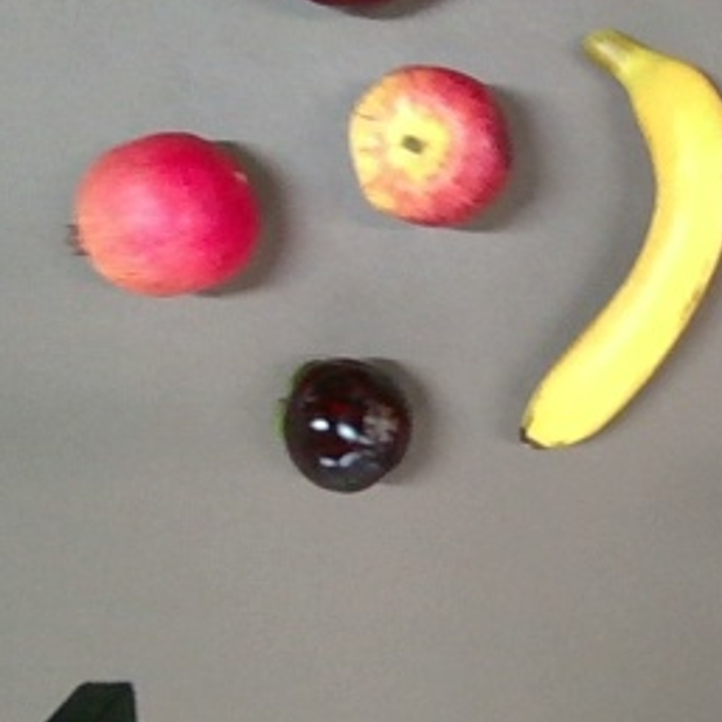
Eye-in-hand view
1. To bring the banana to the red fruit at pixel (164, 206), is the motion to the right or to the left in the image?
Left.
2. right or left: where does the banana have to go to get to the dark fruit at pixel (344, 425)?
Left.
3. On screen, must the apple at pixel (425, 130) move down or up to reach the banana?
Down.
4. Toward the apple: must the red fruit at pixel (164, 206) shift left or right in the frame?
Right.
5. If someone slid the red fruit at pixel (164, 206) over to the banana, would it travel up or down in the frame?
Down.
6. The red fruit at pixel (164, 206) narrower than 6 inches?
Yes.
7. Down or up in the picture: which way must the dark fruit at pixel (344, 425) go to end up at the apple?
Up.
